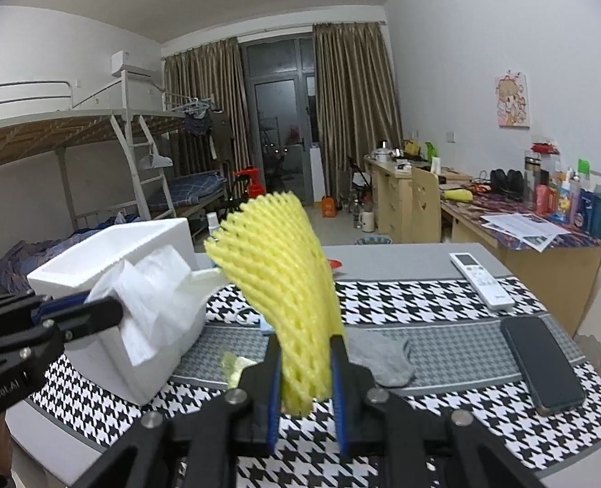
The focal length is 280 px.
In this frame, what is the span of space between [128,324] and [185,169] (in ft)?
14.213

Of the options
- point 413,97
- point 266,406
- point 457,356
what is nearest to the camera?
point 266,406

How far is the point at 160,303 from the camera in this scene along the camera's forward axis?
0.375ft

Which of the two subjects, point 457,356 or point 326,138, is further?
point 326,138

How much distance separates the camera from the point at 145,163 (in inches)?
78.48

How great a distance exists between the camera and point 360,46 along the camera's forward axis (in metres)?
3.135

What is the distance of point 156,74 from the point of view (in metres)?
3.280

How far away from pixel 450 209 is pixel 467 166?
1.160 metres

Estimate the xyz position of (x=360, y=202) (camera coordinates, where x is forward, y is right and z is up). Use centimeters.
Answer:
(308.9, 67.4, 47.1)

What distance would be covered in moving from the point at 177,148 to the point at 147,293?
4437 millimetres

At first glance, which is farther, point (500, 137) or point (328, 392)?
point (500, 137)

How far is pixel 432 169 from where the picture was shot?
179.6cm

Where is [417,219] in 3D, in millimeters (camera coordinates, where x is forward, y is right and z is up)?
(1328, 585, 134)

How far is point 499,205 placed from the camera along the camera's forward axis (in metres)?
0.903

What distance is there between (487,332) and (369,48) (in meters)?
4.076

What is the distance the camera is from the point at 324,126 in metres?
3.604

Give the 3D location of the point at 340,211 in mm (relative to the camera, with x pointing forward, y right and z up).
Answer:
(3719, 535, 434)

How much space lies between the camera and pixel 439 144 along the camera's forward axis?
2236mm

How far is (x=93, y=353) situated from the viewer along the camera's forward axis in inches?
8.69

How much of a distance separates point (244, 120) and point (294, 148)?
32.69 inches

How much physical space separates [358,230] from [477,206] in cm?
206.8

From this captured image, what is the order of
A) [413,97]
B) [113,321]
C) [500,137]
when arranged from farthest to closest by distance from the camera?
[413,97] → [500,137] → [113,321]

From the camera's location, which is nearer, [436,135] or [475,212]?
[475,212]
